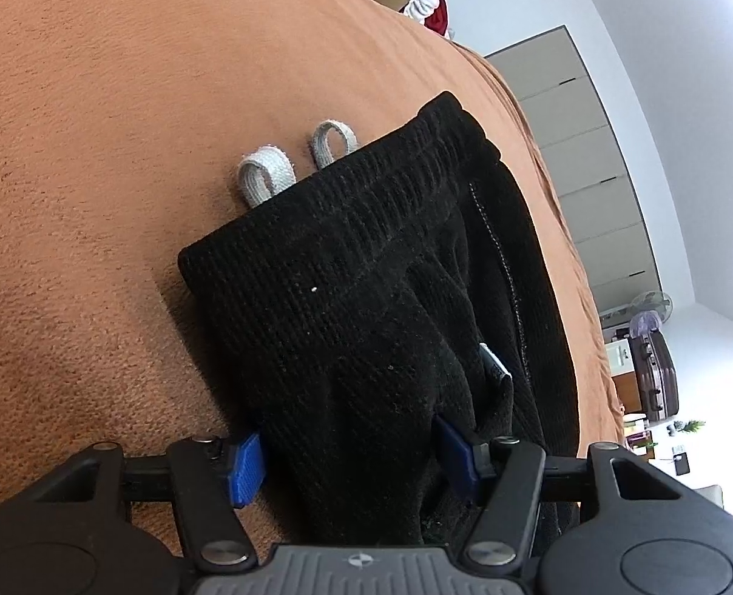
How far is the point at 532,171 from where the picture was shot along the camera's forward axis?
101.8 cm

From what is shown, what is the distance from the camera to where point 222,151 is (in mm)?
164

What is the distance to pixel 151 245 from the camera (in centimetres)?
12.6

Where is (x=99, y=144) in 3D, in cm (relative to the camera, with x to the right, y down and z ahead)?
(-8.0, -4.7, 11.6)

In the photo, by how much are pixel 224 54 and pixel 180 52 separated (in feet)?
0.093

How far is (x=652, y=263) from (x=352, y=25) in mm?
3915

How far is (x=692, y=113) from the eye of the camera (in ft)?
7.885

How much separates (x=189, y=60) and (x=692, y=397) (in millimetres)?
3296

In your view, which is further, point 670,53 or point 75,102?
point 670,53

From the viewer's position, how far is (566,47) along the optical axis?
9.681 ft

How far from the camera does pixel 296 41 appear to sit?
0.241 metres

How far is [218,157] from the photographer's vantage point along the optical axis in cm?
16.2

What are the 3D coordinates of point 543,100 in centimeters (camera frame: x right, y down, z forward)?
(137.8, -155.1, 317.8)

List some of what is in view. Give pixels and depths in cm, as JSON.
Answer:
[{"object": "brown bed cover", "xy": [54, 151], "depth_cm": 10.2}, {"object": "fan", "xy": [651, 306], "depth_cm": 323.9}, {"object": "dark suitcase", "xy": [658, 373], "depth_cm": 232.6}]

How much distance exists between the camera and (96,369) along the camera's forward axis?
3.95 inches

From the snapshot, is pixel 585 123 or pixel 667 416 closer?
pixel 667 416

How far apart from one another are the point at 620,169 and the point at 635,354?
1572mm

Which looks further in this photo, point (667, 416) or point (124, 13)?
point (667, 416)
